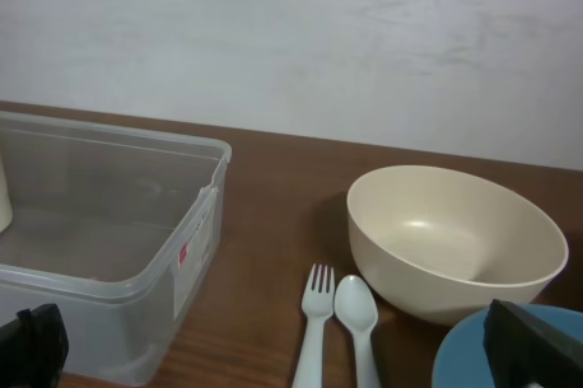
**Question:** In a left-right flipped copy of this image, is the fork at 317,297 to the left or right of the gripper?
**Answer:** left

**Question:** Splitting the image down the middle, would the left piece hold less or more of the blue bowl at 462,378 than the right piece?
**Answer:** less

